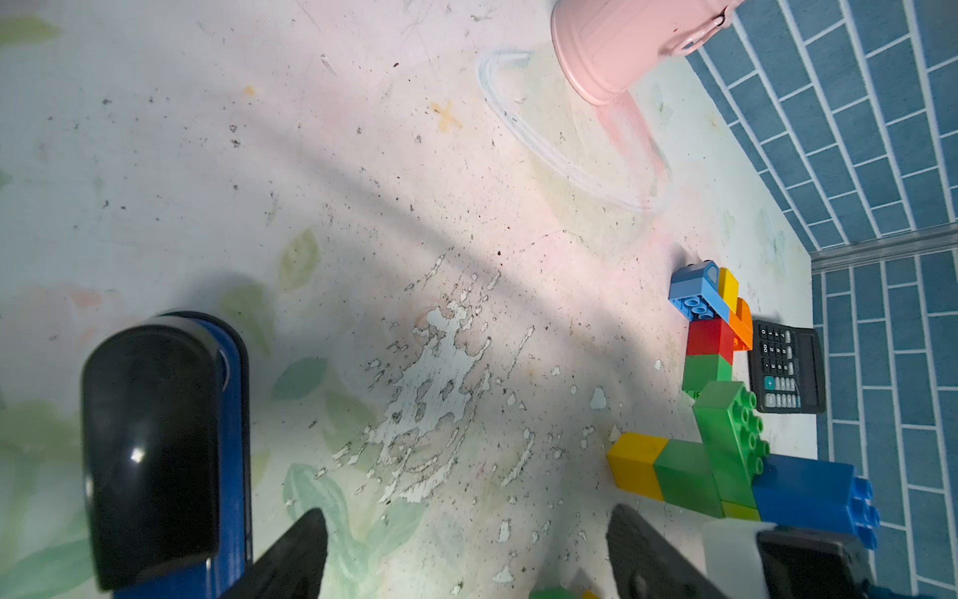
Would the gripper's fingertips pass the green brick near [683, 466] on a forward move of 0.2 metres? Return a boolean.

true

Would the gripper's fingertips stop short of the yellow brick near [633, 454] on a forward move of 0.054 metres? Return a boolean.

true

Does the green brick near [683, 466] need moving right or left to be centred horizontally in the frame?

left

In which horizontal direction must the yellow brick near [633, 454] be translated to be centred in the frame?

left

